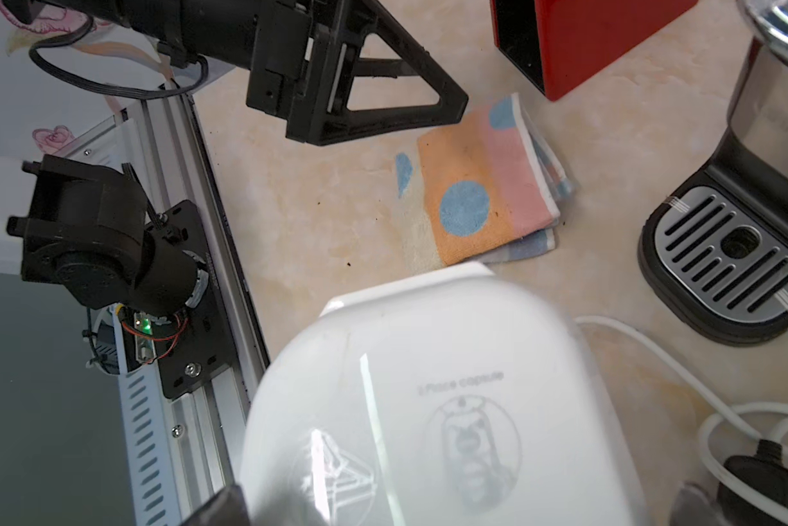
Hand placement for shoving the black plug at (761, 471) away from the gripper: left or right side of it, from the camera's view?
left
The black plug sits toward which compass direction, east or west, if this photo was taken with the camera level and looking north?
east
